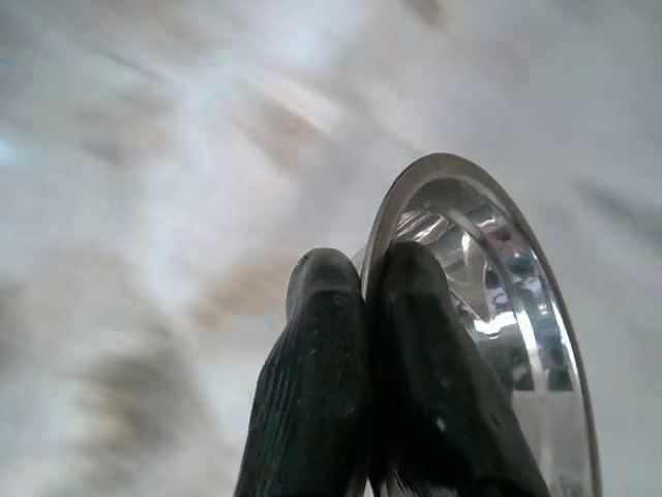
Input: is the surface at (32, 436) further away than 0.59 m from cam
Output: Yep.
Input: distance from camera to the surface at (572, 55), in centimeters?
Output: 82.1 cm.
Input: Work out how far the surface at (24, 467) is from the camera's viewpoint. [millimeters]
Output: 843 mm.
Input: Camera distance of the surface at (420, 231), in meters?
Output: 0.153 m.
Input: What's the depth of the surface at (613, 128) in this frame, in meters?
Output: 0.805 m.
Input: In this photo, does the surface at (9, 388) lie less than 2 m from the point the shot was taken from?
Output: Yep.
